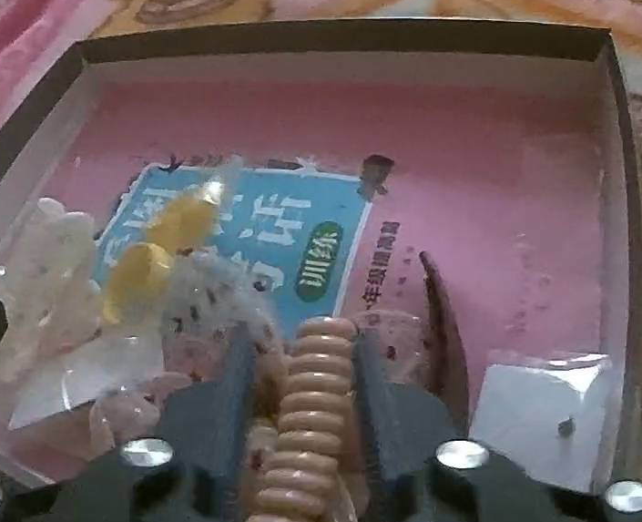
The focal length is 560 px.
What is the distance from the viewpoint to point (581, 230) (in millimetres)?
194

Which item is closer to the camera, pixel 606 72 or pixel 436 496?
pixel 436 496

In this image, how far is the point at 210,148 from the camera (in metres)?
0.27

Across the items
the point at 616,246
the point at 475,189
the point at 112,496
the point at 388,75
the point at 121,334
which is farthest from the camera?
the point at 388,75

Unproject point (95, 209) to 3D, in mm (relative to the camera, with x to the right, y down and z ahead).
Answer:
(-114, -24, 265)

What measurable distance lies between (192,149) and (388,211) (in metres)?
0.11

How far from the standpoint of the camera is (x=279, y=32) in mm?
260

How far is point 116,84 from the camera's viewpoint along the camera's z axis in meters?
0.32

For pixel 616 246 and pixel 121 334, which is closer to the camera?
pixel 616 246

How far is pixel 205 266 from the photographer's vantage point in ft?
0.60

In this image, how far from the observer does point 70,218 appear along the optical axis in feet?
0.68

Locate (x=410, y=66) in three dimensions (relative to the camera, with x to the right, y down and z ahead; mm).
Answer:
(42, -90, 248)

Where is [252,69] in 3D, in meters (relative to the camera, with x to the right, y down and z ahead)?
(-0.036, -0.100, 0.279)

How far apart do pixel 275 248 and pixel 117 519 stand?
163mm

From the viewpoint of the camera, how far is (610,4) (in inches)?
10.39

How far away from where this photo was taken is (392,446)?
0.09 m

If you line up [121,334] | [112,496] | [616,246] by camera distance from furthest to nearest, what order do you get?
[121,334] → [616,246] → [112,496]

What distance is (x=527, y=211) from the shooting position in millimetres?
206

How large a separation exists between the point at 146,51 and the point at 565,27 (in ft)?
0.74

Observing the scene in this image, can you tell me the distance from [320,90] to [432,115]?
6.0 cm

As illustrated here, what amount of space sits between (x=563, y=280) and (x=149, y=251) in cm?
15.1

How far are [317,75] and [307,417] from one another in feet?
0.59

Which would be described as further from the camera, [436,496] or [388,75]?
[388,75]
